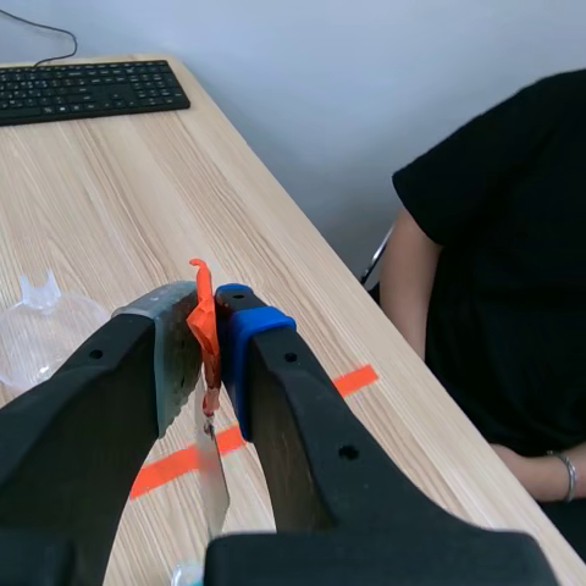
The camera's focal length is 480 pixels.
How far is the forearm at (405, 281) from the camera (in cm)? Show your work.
Real size ≈ 7.6 cm
Edge pixels: (381, 278), (431, 286)
Apparent size = sqrt((431 - 381)^2 + (286 - 278)^2) = 51 px
Depth = focal length * real size / apparent size = 480 * 7.6 / 51 = 71.5 cm
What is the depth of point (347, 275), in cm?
59.9
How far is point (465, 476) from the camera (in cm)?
46.5
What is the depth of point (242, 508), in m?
0.404
